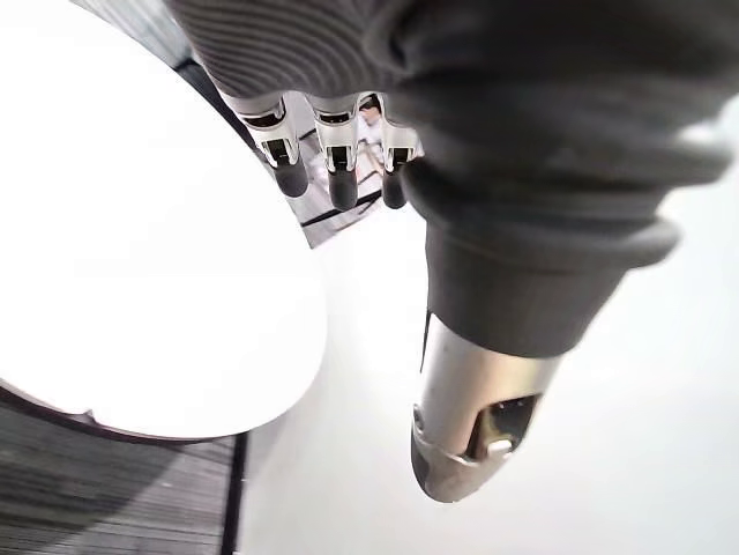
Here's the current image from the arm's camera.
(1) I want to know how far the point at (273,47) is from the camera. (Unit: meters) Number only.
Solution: 0.074
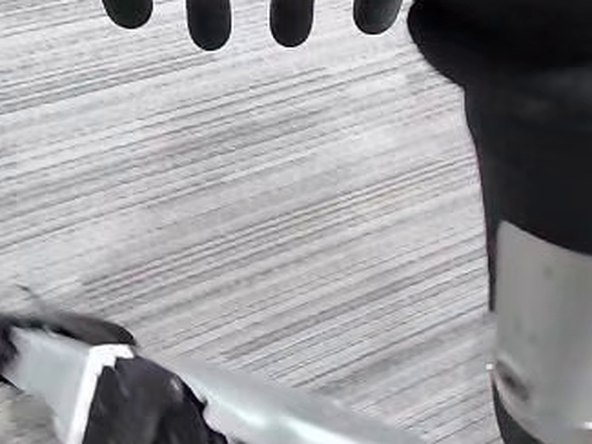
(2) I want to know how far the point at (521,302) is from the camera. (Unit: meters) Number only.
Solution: 0.088
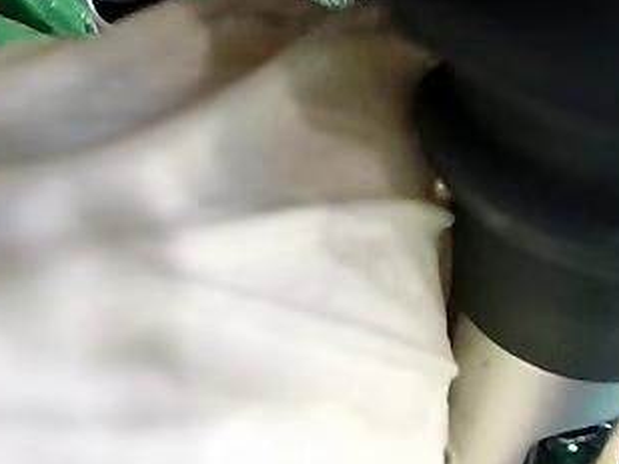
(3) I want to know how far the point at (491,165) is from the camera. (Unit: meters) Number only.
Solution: 0.067
